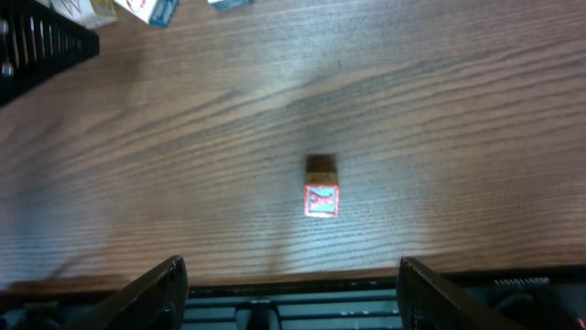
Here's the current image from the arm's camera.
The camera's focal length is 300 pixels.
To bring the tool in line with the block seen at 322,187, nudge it right.
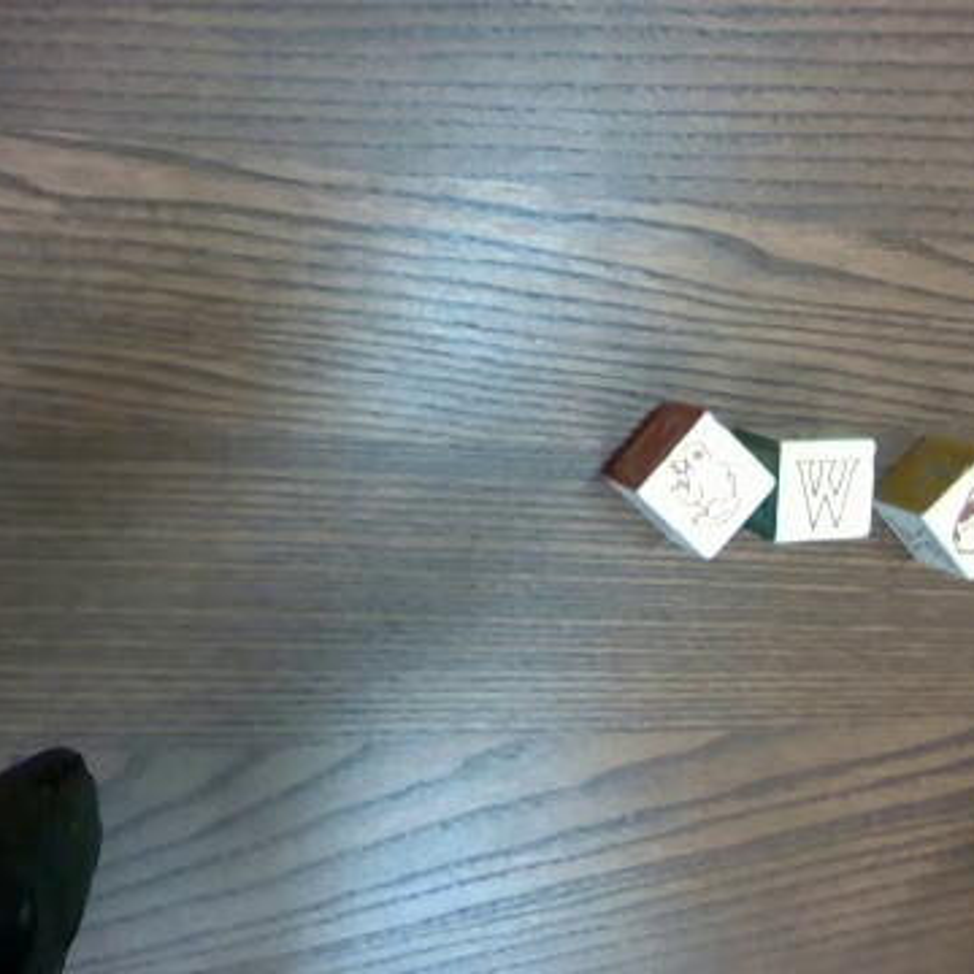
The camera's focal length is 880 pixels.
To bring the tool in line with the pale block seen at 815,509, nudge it right.
